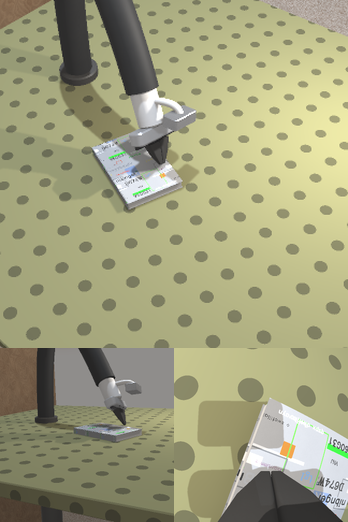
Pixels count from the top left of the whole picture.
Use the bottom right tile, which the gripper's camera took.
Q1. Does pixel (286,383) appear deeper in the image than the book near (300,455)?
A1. yes

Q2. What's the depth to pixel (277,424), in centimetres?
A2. In camera coordinates, pixel (277,424) has a depth of 10.8 cm.

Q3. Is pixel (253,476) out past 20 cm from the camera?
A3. no

